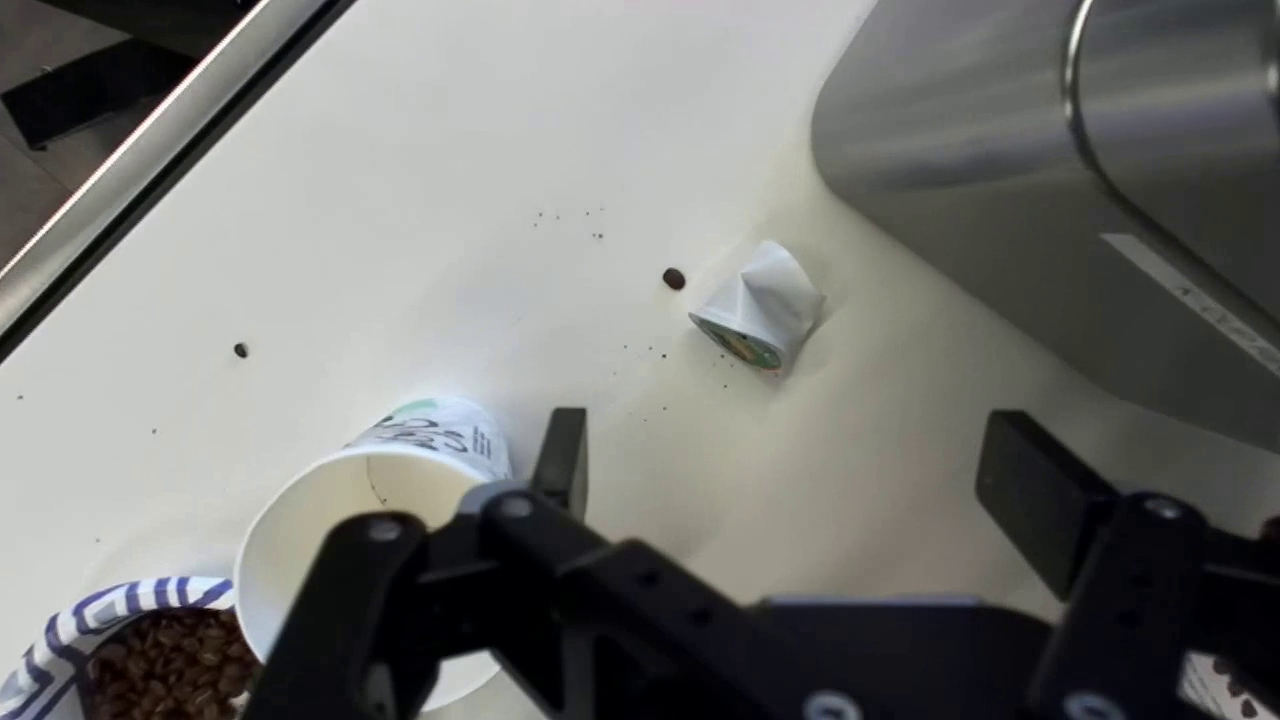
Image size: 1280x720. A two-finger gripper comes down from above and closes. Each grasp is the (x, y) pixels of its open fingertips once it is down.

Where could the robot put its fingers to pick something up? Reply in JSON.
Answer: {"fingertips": [[705, 228], [805, 382]]}

